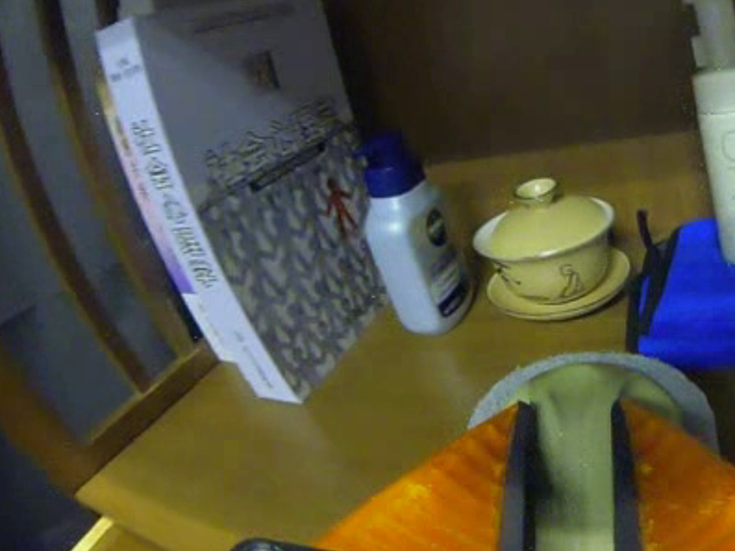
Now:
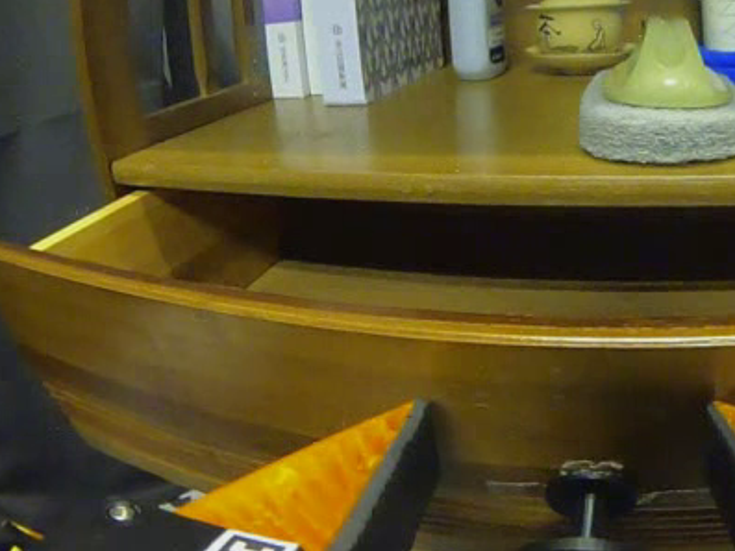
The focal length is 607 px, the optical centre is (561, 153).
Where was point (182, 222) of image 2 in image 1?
hidden
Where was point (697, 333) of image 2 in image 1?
out of view
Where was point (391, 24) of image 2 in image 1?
[311, 294]
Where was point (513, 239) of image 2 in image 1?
hidden
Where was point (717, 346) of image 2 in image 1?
out of view
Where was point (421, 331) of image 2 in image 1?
out of view
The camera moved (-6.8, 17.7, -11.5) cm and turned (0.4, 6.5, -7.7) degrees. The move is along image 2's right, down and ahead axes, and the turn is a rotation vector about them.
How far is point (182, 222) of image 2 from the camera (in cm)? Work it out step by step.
In image 1: hidden, so can't triangulate
Depth by eye ≈ 29.9 cm
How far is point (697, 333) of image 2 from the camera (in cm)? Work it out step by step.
In image 1: out of view, so can't triangulate
Depth by eye ≈ 12.8 cm
